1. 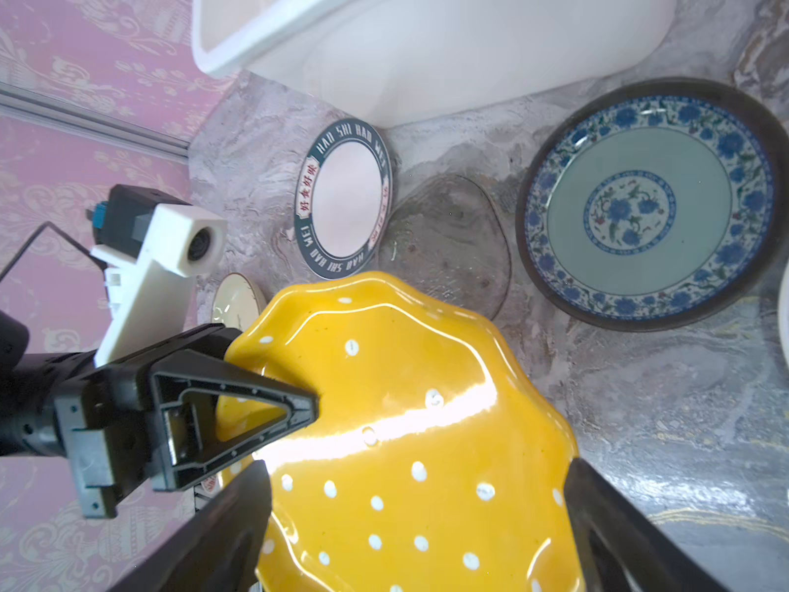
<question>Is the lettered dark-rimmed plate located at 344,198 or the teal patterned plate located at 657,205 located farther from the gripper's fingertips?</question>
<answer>The lettered dark-rimmed plate</answer>
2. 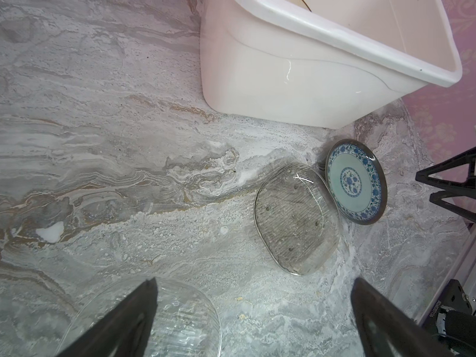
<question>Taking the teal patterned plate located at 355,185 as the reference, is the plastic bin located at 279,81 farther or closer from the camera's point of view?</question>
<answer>Closer</answer>
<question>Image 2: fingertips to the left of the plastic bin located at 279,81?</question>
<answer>Yes</answer>
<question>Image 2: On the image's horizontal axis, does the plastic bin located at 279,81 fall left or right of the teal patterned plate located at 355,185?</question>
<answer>Left</answer>
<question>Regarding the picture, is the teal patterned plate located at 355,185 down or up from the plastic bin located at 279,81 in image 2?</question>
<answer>Down</answer>
